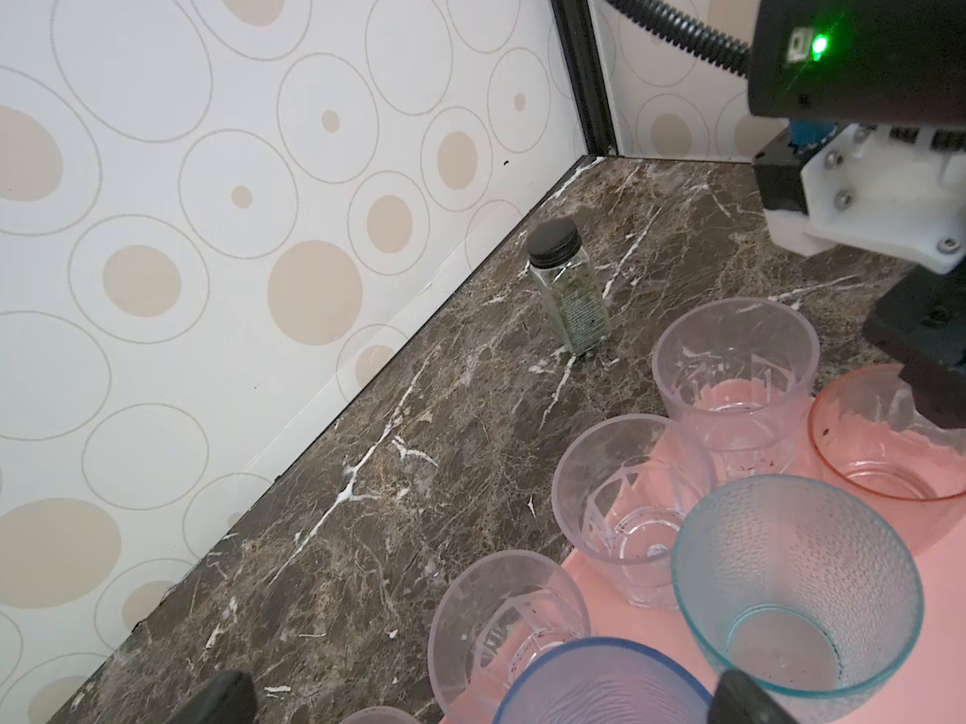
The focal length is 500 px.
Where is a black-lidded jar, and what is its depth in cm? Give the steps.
Position in the image: (564, 273)
Opposite edges: (545, 222), (592, 347)
Apparent span = √((592 − 545)² + (347 − 222)²) = 134 px
Physical span ≈ 11.0 cm
Depth = focal length × physical span ÷ apparent span = 500 × 11.0 ÷ 134 = 41.0 cm
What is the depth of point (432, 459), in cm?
46.3
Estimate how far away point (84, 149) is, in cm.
38.9
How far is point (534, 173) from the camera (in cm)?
67.0
